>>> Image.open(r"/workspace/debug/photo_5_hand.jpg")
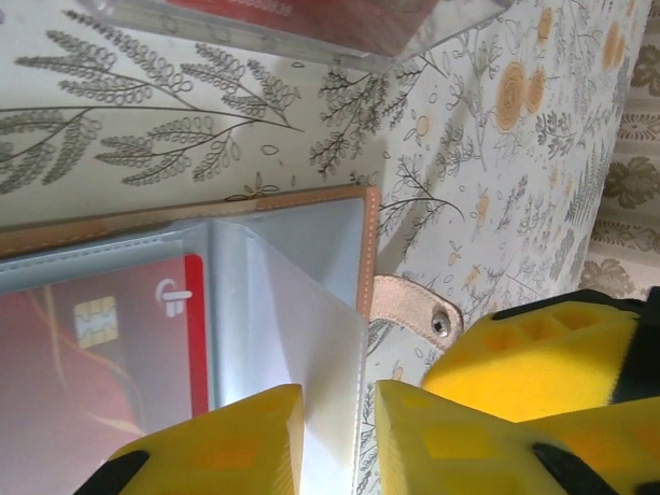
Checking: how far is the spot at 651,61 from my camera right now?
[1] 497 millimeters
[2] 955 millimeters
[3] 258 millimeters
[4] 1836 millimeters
1
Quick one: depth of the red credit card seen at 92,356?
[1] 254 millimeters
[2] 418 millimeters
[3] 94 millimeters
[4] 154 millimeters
3
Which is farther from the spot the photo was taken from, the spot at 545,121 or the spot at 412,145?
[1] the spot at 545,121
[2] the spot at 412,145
1
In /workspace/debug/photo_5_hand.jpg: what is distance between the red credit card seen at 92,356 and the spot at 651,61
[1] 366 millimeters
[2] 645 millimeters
2
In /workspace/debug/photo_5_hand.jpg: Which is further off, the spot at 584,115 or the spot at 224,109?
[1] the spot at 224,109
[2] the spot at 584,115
2
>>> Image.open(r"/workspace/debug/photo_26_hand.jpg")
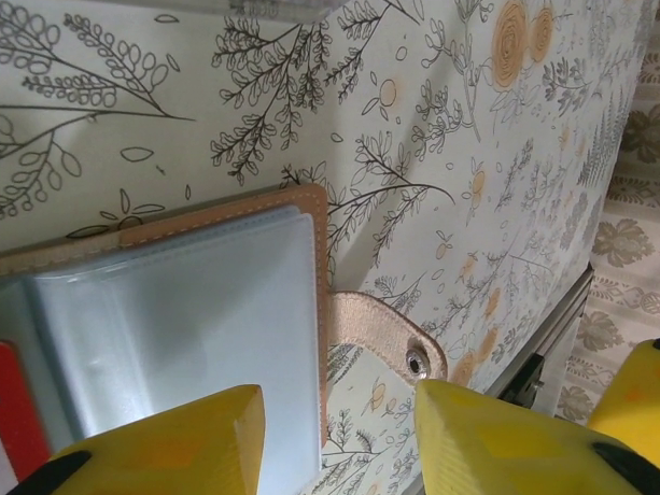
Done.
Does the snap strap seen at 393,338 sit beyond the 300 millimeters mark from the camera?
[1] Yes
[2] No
2
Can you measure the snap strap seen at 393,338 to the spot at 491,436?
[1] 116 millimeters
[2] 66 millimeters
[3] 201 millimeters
2
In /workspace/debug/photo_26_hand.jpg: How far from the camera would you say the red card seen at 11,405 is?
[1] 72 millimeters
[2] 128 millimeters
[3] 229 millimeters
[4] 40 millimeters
1
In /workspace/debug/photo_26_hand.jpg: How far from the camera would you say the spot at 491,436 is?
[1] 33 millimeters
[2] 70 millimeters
2
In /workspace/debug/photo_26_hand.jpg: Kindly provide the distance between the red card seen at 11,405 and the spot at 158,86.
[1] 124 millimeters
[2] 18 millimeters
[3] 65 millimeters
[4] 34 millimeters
3
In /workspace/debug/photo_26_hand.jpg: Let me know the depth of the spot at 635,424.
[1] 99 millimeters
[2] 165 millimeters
1
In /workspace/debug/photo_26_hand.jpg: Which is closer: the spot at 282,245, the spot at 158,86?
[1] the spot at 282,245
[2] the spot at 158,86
2
